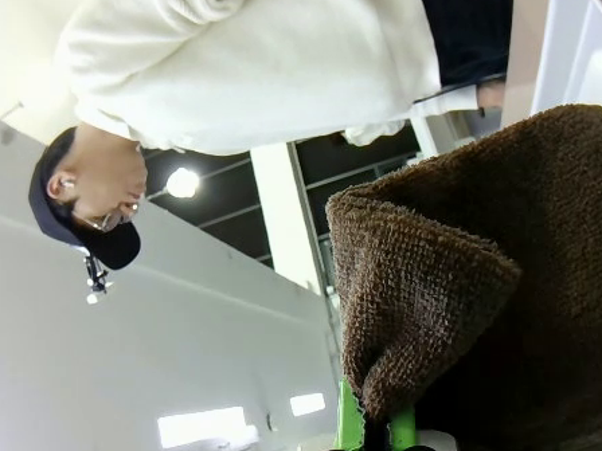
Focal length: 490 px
Looking at the spot at pixel (61, 12) and the spot at pixel (292, 219), the camera sits closer to the spot at pixel (61, 12).
The nearer to the camera, of the spot at pixel (8, 254) and the spot at pixel (335, 16), is the spot at pixel (335, 16).
The spot at pixel (324, 34) has a depth from the camera of 25 inches.
The distance from the camera to the spot at pixel (595, 85) comes out to 13 inches.
The distance from the camera to the spot at pixel (350, 428) comes out to 5 inches.
Measured in 3D, the distance from the spot at pixel (8, 254) to the spot at pixel (350, 428) is 85 inches.
